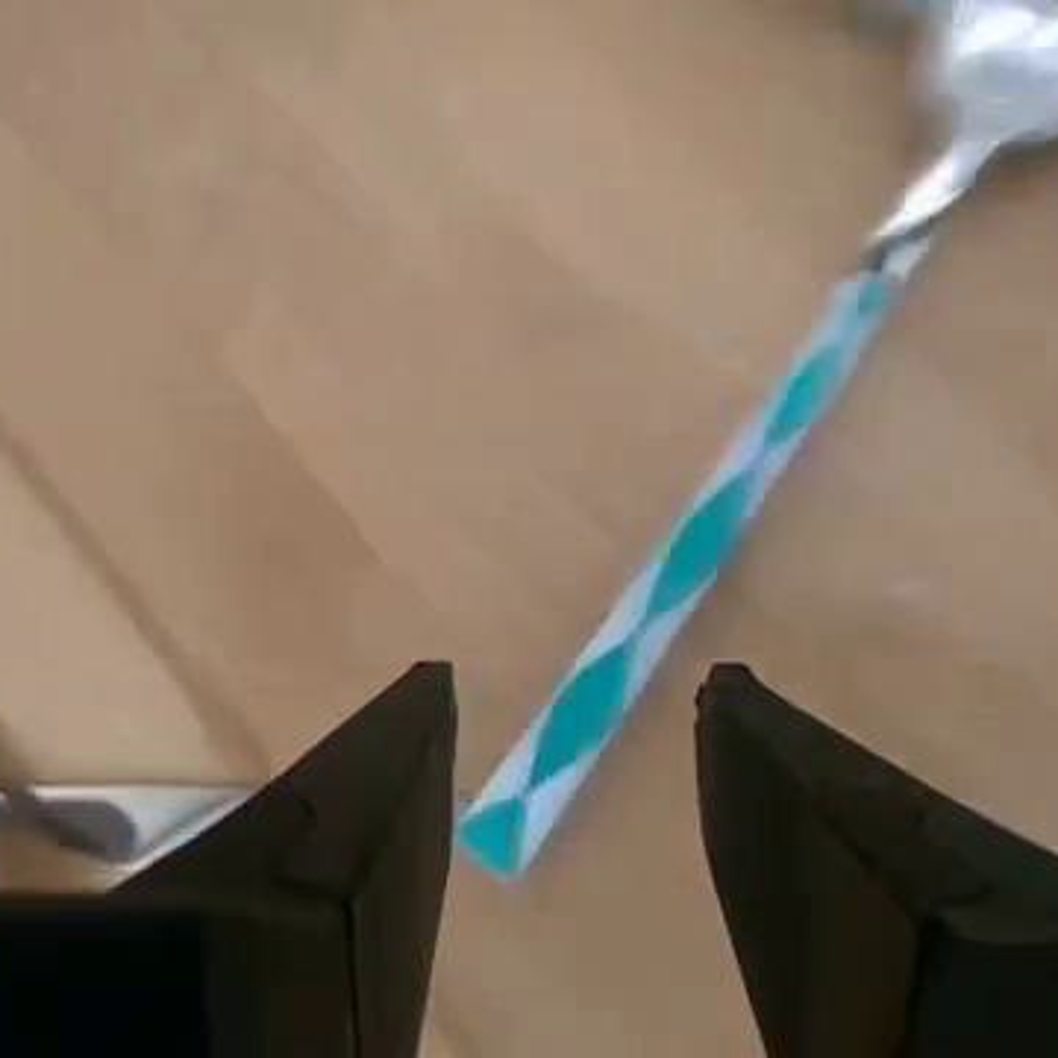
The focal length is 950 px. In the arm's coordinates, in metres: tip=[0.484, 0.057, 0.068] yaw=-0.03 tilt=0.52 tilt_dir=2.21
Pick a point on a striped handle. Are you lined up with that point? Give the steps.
Striped handle: at (512, 818)
Spot straight below the gripper: (663, 651)
Gap right in the picture ≈ -0.028 m
Gap up in the picture ≈ -0.032 m
Picture right, in the arm's axes = (cos(yaw), sin(yaw)) = (cos(-0.03), sin(-0.03)) = (1.000, -0.030)
Picture up, in the arm's axes = (-sin(yaw), cos(yaw)) = (0.030, 1.000)
Move = gap right × picture right + gap up × picture up = -0.028 × (1.000, -0.030) + (-0.032) × (0.030, 1.000) = (-0.029, -0.031) m
Goal = tip + move = (0.484, 0.057) + (-0.029, -0.031) = (0.455, 0.026) m
Length of the move = √((-0.029)² + (-0.031)²) = 0.042 m
Lined up (within 0.02 m)? 0.042 ≥ 0.02, so no
